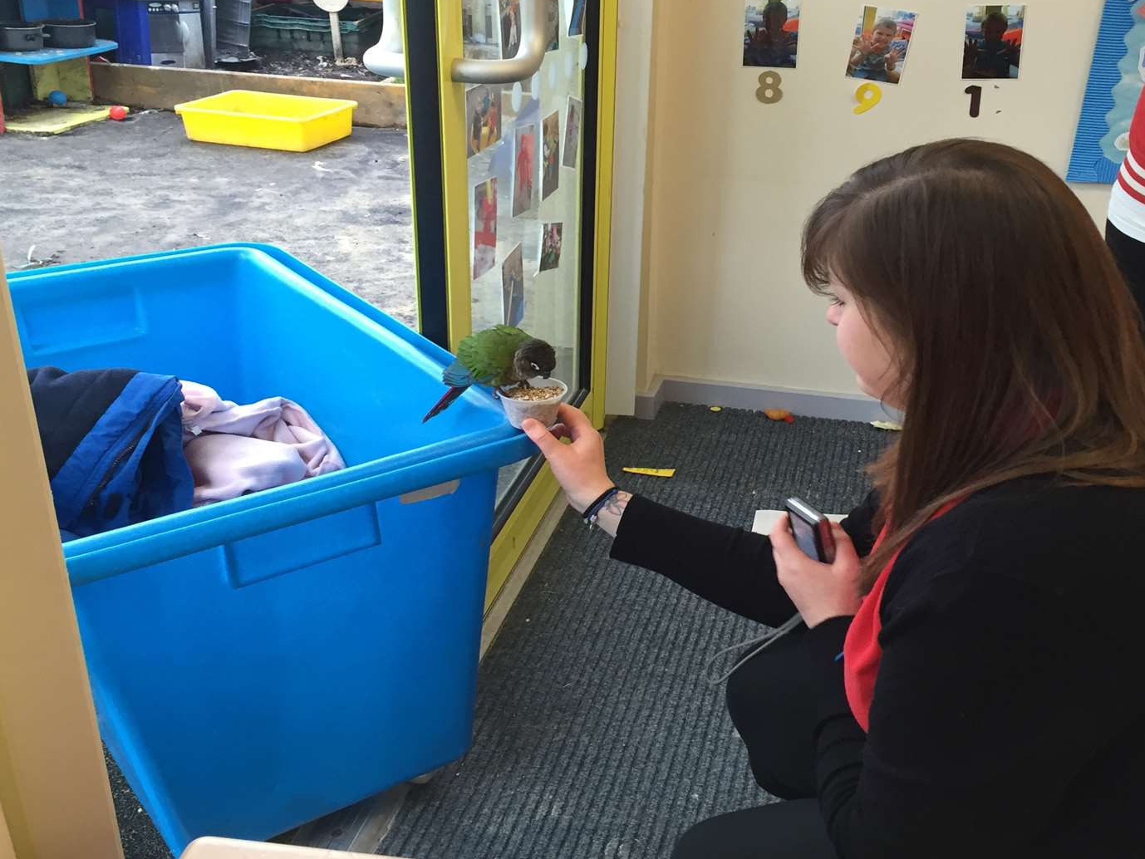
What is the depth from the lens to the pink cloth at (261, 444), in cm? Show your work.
Opposite edges: (185, 455), (341, 456)
True size across the view ≈ 17.4 cm
Size in the image = sqrt((341 - 185)^2 + (456 - 455)^2) = 156 px
Focal length ≈ 1100 px
Distance = focal length * true size / size in the image = 1100 * 17.4 / 156 = 122.7 cm
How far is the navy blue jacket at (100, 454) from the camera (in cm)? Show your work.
Opposite edges: (108, 369), (108, 531)
True size across the view ≈ 16.0 cm
Size in the image = 531 - 369 = 162 px
Distance = focal length * true size / size in the image = 1100 * 16.0 / 162 = 108.6 cm
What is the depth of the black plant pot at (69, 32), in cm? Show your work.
Opposite edges: (44, 35), (96, 32)
True size across the view ≈ 18.9 cm
Size in the image = sqrt((96 - 44)^2 + (35 - 32)^2) = 52 px
Distance = focal length * true size / size in the image = 1100 * 18.9 / 52 = 399.8 cm
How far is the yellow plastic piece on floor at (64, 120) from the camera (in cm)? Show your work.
Opposite edges: (4, 124), (109, 116)
True size across the view ≈ 38.6 cm
Size in the image = sqrt((109 - 4)^2 + (124 - 116)^2) = 105 px
Distance = focal length * true size / size in the image = 1100 * 38.6 / 105 = 404.4 cm
